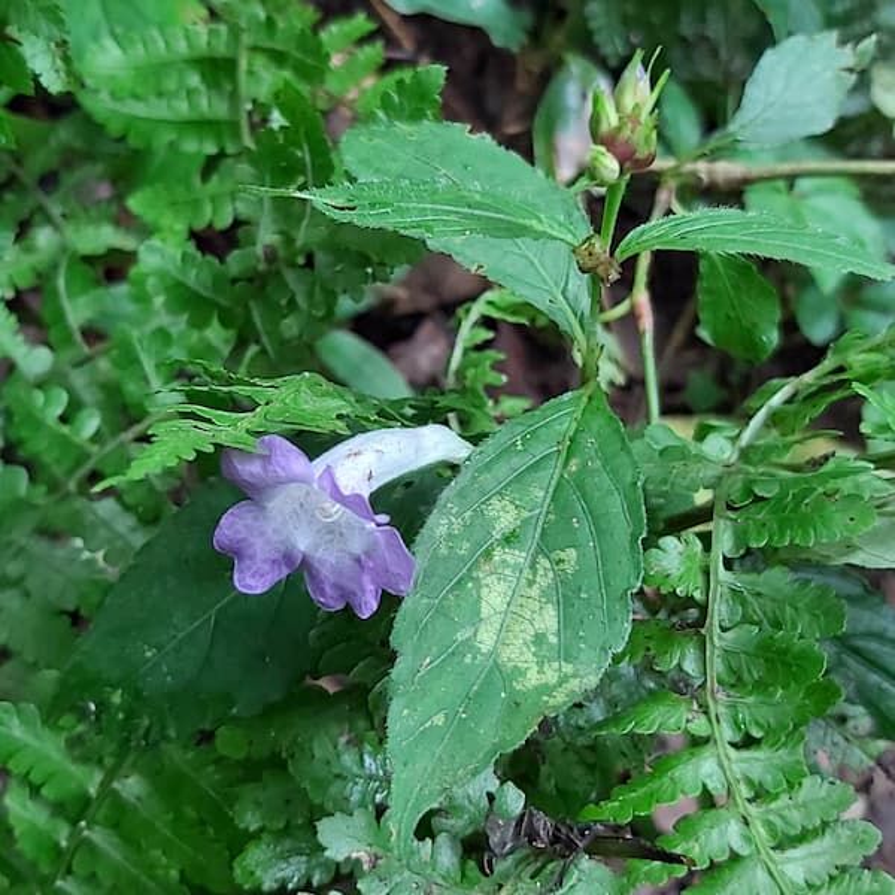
Going by actual dimensions, which is the bigger object here, the leaf with yellow spots at (515,594) or the unopened bud cluster?
the leaf with yellow spots
Find the depth of the leaf with yellow spots at (515,594). Use cm.
24.2cm
Can you estimate how wide the leaf with yellow spots at (515,594) actually is, in cm?
3.1cm
Before I do anything, I need to know how wide the tubular flower corolla is. Use cm.
2.9cm
